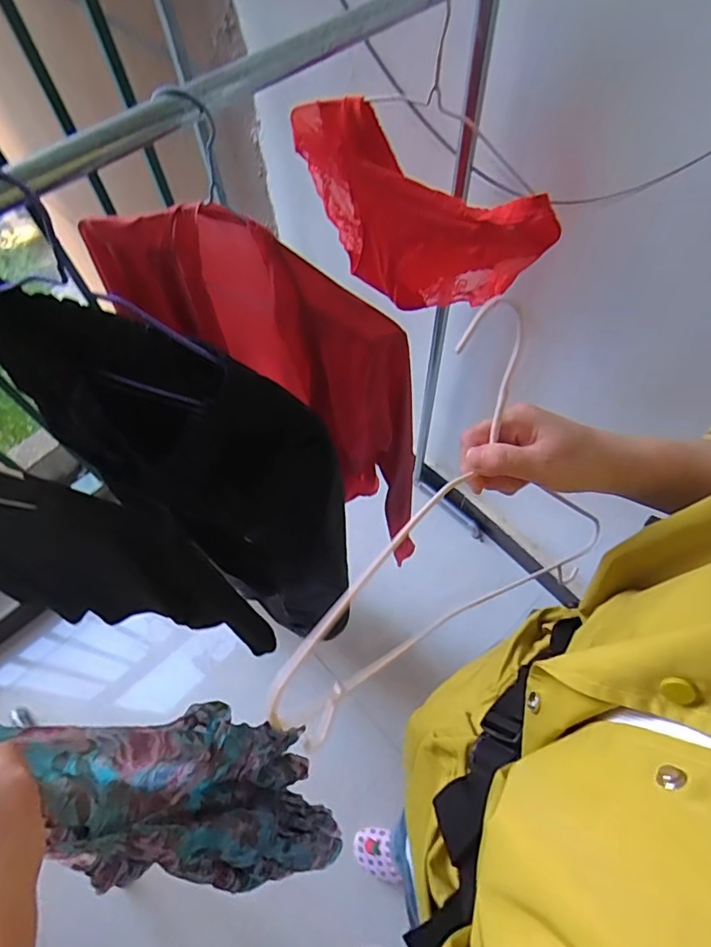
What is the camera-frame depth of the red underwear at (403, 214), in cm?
70.9
